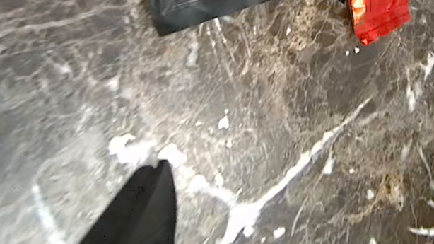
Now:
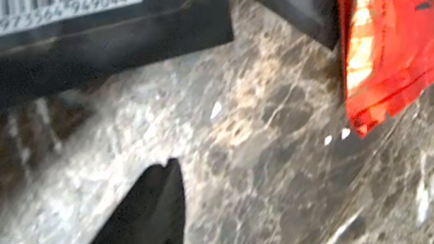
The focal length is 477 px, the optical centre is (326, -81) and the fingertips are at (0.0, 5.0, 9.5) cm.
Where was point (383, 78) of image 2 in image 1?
[373, 16]
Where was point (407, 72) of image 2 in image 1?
[388, 14]
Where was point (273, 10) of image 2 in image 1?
out of view
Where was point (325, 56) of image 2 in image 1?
[340, 6]
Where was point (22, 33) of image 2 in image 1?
out of view
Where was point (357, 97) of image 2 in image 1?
[359, 25]
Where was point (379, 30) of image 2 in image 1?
out of view
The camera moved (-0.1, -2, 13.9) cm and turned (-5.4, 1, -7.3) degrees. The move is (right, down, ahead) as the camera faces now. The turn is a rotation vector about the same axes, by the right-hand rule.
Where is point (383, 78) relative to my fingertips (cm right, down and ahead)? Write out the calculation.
Same point in image 1: (373, 16)
Lens distortion: small
With the camera's turn undone = (373, 16) rotated by (5.4, -1, 7.3) degrees = (354, -26)
Disparity in y = -26 - 78 = -104 px
Pixels from centre = -26 - (-81) = 55 px
Depth = (focal length * move down - pixels from centre * move ahead) / disparity = (477 * (-2) - 55 * 13.9) / (-104) = (-954 - 764.5) / (-104) = -1718.5 / (-104) = 16.5 cm
Right of the camera: about 2.0 cm
Down from the camera: about 5.2 cm
Offset = (right, down, depth) - fingertips = (2.0, 5.2, 16.5) - (0.0, 5.0, 9.5) = (2.0, 0.2, 7.0) cm
Between the fingers? no
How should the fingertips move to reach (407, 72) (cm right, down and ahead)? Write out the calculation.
Same point in image 1: (388, 14)
Lens distortion: small
With the camera's turn undone = (388, 14) rotated by (5.4, -1, 7.3) degrees = (369, -26)
Disparity in y = -26 - 72 = -98 px
Pixels from centre = -26 - (-81) = 55 px
Depth = (focal length * move down - pixels from centre * move ahead) / disparity = (477 * (-2) - 55 * 13.9) / (-98) = (-954 - 764.5) / (-98) = -1718.5 / (-98) = 17.5 cm
Right of the camera: about 3.0 cm
Down from the camera: about 5.3 cm
Offset = (right, down, depth) - fingertips = (3.0, 5.3, 17.5) - (0.0, 5.0, 9.5) = (3.0, 0.3, 8.0) cm
Between the fingers? no
